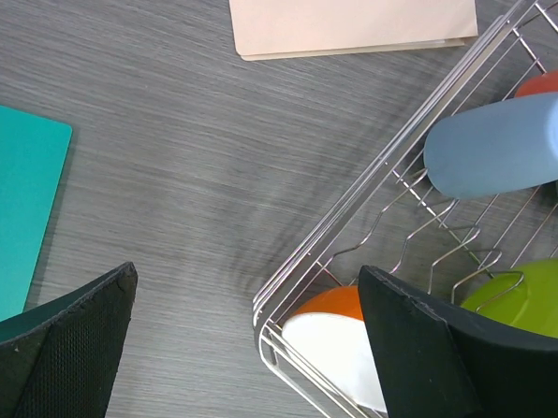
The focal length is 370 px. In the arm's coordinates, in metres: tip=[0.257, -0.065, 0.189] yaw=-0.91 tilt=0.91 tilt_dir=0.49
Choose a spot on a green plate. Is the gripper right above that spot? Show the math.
Green plate: at (527, 308)
Going straight down, the gripper lands at: (210, 250)
Gap right in the image ≈ 0.206 m
Gap up in the image ≈ -0.037 m
Image right, in the arm's axes = (cos(yaw), sin(yaw)) = (cos(-0.91), sin(-0.91)) = (0.614, -0.790)
Image up, in the arm's axes = (-sin(yaw), cos(yaw)) = (0.790, 0.614)
Move = gap right × image right + gap up × image up = 0.206 × (0.614, -0.790) + (-0.037) × (0.790, 0.614) = (0.097, -0.185) m
New position = tip + move = (0.257, -0.065) + (0.097, -0.185) = (0.354, -0.250) m
Distance to move = √(0.097² + (-0.185)²) = 0.209 m
Lined up (within 0.02 m)? 0.209 ≥ 0.02, so no
